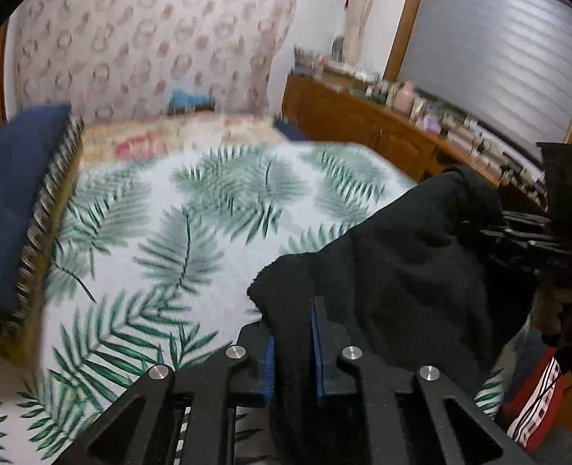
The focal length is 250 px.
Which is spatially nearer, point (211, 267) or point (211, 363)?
point (211, 363)

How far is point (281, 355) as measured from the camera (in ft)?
0.32

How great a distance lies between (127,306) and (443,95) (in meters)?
1.92

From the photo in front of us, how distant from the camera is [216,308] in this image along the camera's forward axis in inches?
6.53

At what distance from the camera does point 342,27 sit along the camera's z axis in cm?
164.5

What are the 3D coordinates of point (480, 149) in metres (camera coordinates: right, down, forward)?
(1.152, -0.513, 1.122)

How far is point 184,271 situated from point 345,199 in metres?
0.21

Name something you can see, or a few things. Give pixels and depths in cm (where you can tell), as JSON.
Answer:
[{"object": "wooden cabinet", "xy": [383, 131], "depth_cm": 131.3}, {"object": "black garment", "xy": [403, 262]}, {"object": "navy pillow", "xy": [10, 196]}]

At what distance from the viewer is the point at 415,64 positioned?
4.512ft

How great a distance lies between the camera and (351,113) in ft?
4.84

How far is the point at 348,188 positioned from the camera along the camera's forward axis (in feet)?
1.11

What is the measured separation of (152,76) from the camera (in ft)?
4.47

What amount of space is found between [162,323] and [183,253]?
6.5cm

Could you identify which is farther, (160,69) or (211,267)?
(160,69)

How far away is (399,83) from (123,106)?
197.0cm

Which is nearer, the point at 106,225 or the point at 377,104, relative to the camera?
the point at 106,225

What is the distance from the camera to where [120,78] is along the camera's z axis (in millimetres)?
1233

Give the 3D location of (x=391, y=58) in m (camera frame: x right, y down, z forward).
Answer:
(0.766, -1.310, 1.443)
